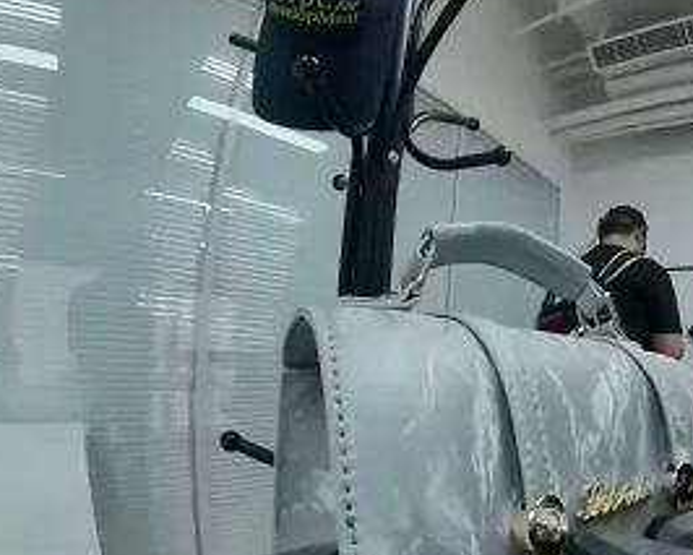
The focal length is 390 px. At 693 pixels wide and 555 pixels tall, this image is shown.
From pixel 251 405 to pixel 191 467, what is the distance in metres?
0.279

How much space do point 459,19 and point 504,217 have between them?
1.222m

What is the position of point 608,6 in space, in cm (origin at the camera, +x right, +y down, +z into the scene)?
(163.2, -201.9, 215.1)

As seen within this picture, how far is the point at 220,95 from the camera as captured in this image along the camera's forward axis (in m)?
1.393

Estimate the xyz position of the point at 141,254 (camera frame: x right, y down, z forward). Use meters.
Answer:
(-0.613, -0.081, 1.215)

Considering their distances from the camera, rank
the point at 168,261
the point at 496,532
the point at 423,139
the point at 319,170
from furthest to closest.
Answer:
the point at 423,139, the point at 319,170, the point at 168,261, the point at 496,532

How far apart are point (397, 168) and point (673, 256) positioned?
8.686 feet

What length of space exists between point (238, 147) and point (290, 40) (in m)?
1.142

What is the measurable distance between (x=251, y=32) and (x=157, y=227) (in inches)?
31.72

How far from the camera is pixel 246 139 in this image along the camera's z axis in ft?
4.694

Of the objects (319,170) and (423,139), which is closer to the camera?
(319,170)

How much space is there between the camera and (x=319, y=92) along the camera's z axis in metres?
0.336

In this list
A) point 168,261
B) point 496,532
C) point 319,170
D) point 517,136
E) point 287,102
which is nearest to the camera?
point 496,532

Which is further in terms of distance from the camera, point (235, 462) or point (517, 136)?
point (517, 136)

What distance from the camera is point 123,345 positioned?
115.7 cm

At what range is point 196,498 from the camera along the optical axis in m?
1.187

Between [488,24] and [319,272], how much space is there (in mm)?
2014

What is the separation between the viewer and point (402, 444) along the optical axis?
0.249 feet

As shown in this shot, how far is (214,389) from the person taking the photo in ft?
4.200

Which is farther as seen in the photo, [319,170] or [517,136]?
[517,136]

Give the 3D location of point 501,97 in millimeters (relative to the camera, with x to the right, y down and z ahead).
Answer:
(905, -1178, 2314)

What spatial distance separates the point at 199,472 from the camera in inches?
47.58

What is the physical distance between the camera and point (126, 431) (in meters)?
1.121
